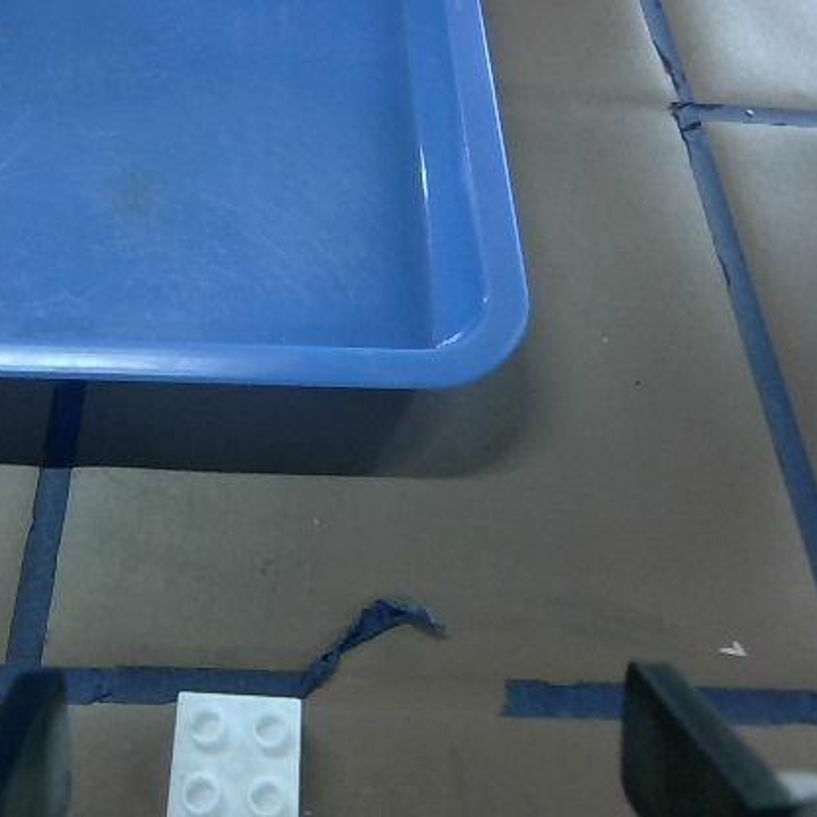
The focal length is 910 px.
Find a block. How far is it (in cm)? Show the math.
Pixel: (236, 743)
Edge pixels: (173, 762), (299, 762)
Apparent size = 299 − 173 = 126 px
Physical size ≈ 3.1 cm
Depth = focal length × physical size / apparent size = 910 × 3.1 / 126 = 22.4 cm
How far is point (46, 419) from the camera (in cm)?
29.7
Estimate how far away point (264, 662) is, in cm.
25.7
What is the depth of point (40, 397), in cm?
30.1
